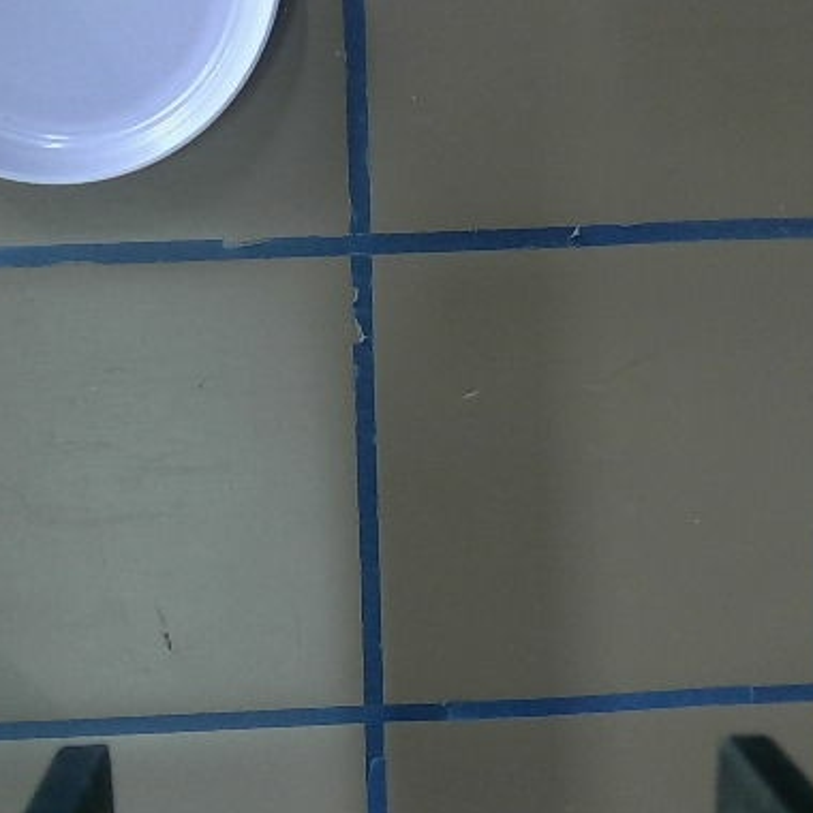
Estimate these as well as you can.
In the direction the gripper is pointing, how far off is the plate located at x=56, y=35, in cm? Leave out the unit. 30.6
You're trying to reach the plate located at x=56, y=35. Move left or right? left
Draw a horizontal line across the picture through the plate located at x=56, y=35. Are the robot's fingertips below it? yes
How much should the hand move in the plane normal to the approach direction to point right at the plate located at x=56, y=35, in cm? left by 13.6, then up by 19.4
